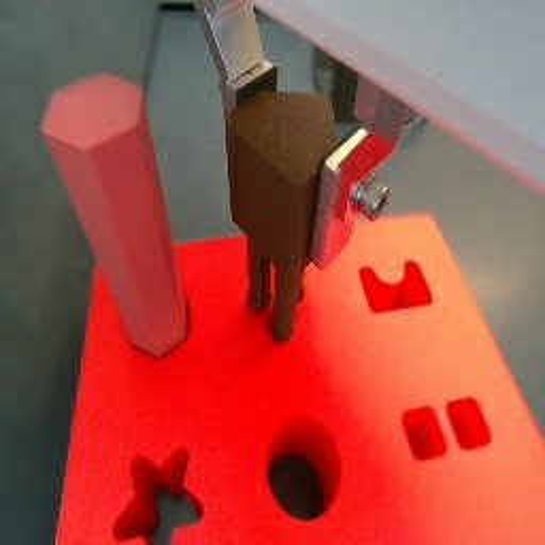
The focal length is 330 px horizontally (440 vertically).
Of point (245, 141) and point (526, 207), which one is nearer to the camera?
point (245, 141)

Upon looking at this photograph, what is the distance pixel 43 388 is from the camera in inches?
7.50

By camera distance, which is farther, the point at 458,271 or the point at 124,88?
the point at 458,271

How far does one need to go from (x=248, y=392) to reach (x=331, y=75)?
341 mm

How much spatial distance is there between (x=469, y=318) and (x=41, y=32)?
0.365m

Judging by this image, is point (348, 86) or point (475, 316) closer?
point (475, 316)

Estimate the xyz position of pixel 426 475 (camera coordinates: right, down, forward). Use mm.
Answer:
(76, 71, 156)

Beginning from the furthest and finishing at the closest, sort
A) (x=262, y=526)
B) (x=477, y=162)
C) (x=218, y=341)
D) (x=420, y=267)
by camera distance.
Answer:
(x=477, y=162)
(x=420, y=267)
(x=218, y=341)
(x=262, y=526)

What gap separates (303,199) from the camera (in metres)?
0.113

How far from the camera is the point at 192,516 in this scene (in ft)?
0.540

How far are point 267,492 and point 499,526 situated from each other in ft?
0.339

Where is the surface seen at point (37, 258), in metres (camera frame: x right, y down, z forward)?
(-0.148, -0.008, 0.214)

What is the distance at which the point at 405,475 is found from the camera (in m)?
0.156

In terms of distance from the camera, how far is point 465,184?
0.334 meters

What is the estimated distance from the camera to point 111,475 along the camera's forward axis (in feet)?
0.488

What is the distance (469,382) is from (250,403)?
0.387ft

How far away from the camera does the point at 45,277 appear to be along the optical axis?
0.214m

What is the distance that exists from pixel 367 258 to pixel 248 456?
0.118m

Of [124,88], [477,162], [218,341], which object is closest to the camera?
[124,88]

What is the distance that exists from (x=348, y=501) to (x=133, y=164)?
0.454 feet

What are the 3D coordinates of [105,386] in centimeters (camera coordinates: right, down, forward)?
(-8.2, 4.3, 16.8)

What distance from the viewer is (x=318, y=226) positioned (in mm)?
123

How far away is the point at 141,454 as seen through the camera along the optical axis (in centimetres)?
15.4
